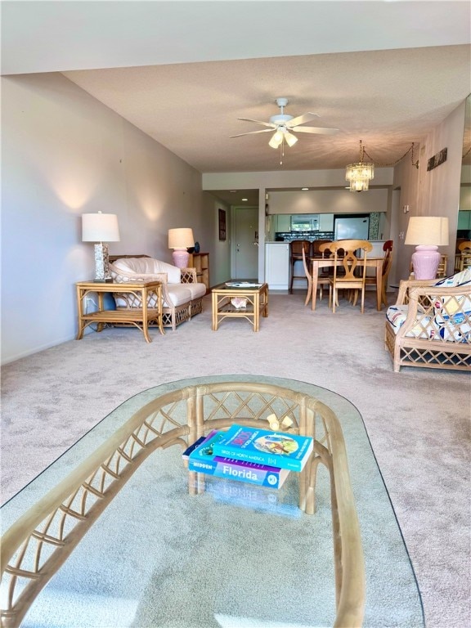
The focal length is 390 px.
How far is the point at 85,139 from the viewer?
4.14 m

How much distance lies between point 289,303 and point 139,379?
159 inches

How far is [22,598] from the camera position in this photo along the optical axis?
749mm

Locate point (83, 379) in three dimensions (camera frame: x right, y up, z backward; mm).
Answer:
(-1040, -451, -2691)

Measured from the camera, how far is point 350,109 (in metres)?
4.57

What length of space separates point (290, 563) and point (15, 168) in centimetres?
340

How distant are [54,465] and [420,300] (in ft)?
8.61

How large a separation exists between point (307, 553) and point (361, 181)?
5.94 m

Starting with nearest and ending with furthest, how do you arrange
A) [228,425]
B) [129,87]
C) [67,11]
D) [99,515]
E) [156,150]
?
[99,515] < [228,425] < [67,11] < [129,87] < [156,150]

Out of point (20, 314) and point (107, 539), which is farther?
point (20, 314)

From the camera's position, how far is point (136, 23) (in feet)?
7.37

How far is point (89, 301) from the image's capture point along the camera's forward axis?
428 cm

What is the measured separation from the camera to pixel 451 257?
4.68 metres

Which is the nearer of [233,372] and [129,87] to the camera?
[233,372]

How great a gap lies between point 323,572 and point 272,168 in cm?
798

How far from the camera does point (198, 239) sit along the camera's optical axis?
8.33 metres

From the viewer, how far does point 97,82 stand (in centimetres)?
383

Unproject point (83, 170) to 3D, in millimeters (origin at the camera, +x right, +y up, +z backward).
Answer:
(-1591, 1505, -4117)

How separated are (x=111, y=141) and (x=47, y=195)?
1.46m

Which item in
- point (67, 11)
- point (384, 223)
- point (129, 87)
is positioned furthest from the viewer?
point (384, 223)

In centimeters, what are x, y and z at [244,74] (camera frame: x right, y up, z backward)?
(8, 219, -359)

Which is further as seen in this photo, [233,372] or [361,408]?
[233,372]

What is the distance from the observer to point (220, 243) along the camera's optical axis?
10.4 m
